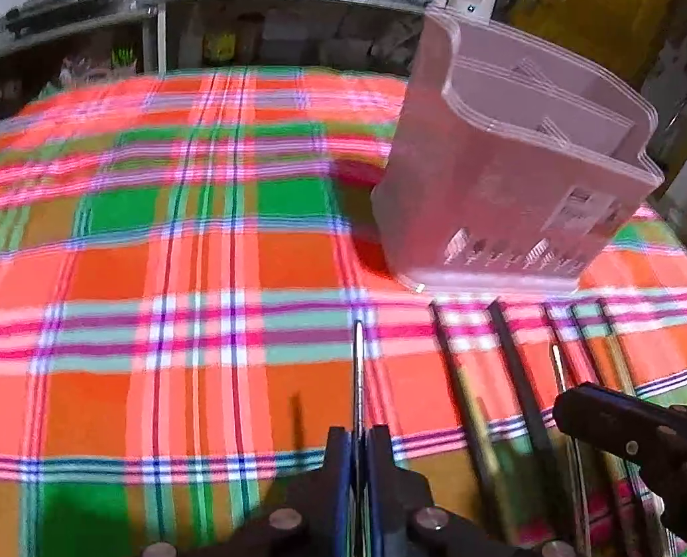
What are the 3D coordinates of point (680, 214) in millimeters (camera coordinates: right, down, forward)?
(2239, -524, 2033)

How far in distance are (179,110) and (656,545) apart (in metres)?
0.494

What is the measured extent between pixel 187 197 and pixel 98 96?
0.267 meters

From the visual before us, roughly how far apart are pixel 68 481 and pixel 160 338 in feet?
0.261

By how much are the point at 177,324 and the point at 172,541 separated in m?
0.100

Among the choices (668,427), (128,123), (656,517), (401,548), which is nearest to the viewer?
(401,548)

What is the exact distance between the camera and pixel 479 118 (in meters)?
0.155

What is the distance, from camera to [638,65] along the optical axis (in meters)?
1.349

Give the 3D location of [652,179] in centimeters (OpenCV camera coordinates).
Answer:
(17.3, -6.3, 17.8)

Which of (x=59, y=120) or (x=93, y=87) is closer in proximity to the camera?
(x=59, y=120)

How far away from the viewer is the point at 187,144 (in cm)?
28.8

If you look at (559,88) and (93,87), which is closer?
(559,88)

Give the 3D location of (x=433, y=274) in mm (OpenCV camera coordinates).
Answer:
(50, -3, 226)

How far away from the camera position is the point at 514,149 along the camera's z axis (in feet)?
0.529

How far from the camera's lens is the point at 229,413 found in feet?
0.528

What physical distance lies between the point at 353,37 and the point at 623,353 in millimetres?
1444

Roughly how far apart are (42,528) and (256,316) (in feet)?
0.467

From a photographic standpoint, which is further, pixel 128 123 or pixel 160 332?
pixel 128 123

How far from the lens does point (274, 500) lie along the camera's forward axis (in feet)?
0.464

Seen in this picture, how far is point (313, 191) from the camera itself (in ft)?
0.865

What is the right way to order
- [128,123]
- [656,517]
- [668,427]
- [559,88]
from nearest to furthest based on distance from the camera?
[668,427] → [656,517] → [559,88] → [128,123]

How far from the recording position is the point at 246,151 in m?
0.289

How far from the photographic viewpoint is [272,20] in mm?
1194
